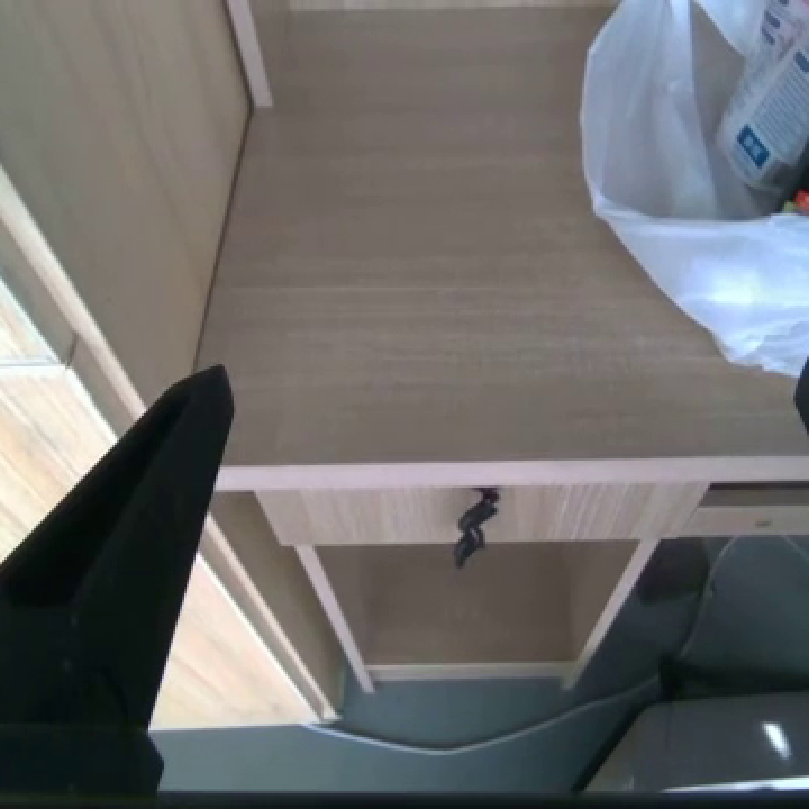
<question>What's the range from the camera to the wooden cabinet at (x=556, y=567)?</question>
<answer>1.01 m.</answer>
